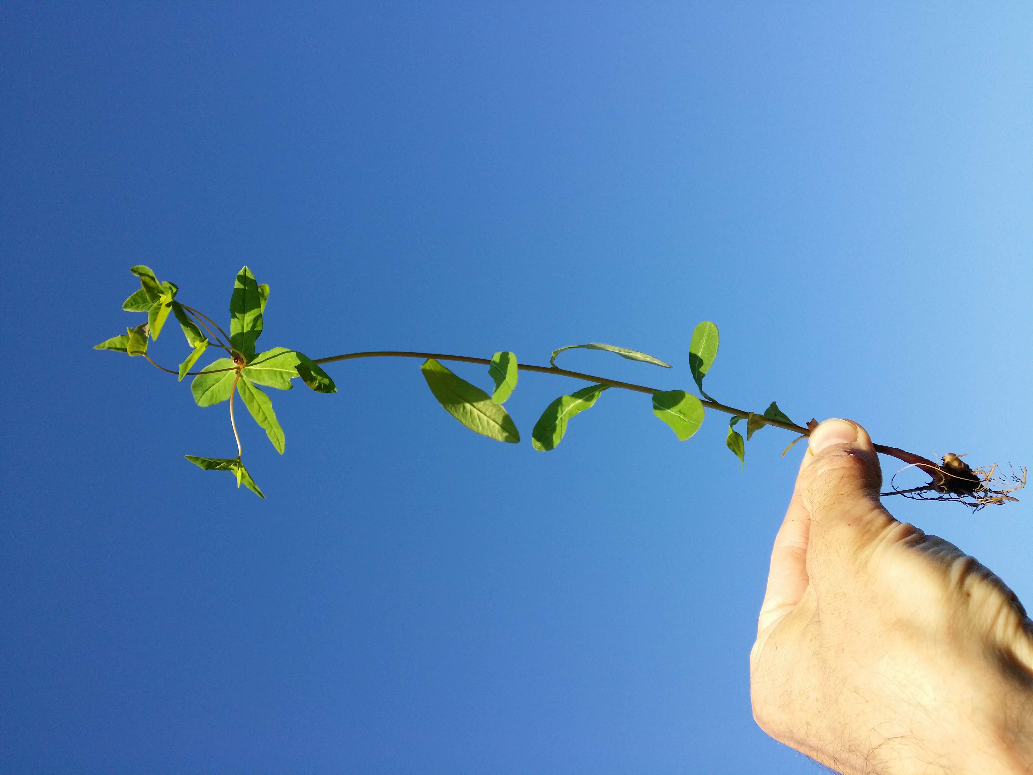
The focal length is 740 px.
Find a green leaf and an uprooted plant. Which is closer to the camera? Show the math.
Green leaf: at (611, 349), depth ≈ 30.6 cm
Uprooted plant: at (471, 397), depth ≈ 27.7 cm
Depths: 27.7 < 30.6
Answer: uprooted plant
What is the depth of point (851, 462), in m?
0.301
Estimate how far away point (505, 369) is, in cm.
27.3
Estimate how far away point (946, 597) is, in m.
0.238
